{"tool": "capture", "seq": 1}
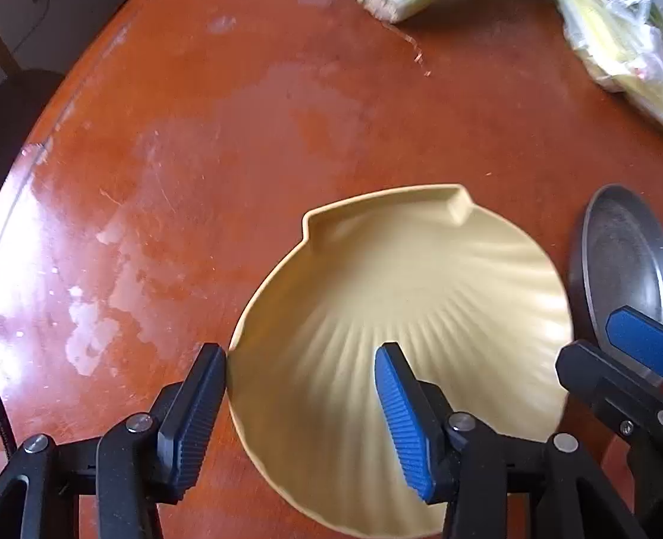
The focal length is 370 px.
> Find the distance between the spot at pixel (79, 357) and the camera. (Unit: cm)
13.1 cm
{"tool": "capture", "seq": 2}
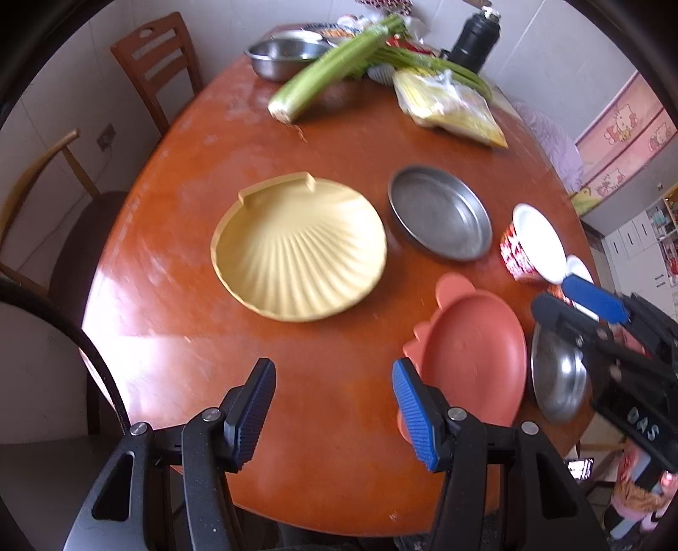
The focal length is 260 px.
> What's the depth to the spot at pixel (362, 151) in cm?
30.4 cm
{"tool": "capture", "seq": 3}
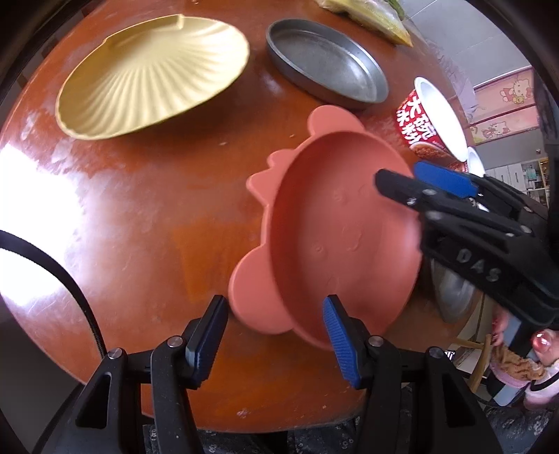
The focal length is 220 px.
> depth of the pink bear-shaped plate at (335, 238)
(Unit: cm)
15.1 cm
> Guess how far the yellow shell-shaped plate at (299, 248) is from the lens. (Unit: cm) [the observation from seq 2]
23.5 cm
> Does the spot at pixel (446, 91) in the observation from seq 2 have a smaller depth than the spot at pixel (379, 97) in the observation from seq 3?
nope
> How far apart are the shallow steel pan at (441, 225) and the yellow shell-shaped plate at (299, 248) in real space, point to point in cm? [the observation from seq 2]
17.0 cm
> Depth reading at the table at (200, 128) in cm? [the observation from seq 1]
16.5 cm
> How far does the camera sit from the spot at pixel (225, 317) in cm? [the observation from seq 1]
14.8 cm
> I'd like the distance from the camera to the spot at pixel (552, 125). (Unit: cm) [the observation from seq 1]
21.3 cm
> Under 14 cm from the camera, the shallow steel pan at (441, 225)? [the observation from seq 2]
nope
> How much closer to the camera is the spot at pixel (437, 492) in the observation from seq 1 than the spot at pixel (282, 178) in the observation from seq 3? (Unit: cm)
4.7 cm
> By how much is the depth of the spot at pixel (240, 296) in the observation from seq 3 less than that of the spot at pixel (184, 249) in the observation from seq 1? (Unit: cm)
4.7 cm
